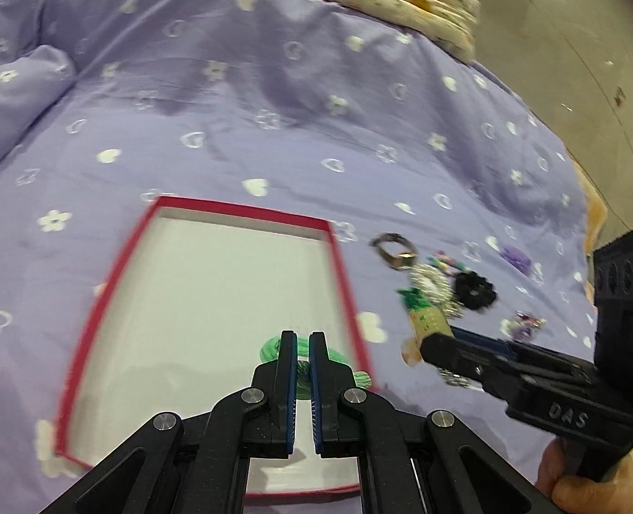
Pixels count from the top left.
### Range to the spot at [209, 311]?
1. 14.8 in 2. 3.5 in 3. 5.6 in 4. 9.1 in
4.

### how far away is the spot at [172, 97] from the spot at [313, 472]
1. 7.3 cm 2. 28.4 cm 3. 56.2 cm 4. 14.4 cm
3.

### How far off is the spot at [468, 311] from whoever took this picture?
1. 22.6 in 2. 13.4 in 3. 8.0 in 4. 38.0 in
2.

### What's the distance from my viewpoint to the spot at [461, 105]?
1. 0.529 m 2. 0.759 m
1.

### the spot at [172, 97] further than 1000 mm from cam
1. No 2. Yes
1.

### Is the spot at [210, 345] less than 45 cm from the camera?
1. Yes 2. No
1.

